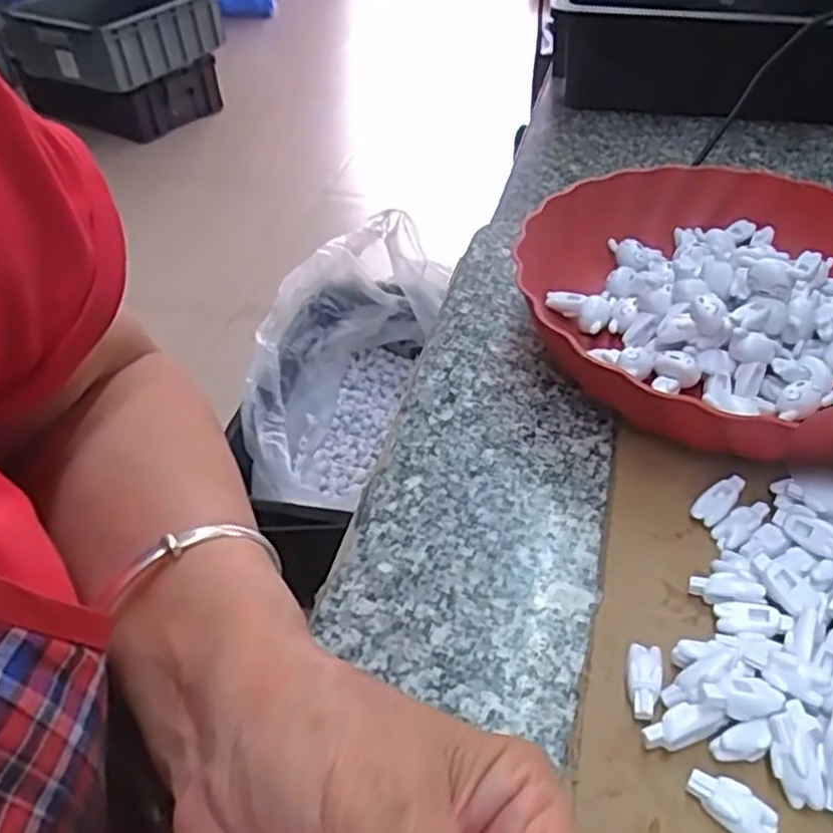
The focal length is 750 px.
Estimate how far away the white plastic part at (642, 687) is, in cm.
26.6
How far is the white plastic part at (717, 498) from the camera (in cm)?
32.5
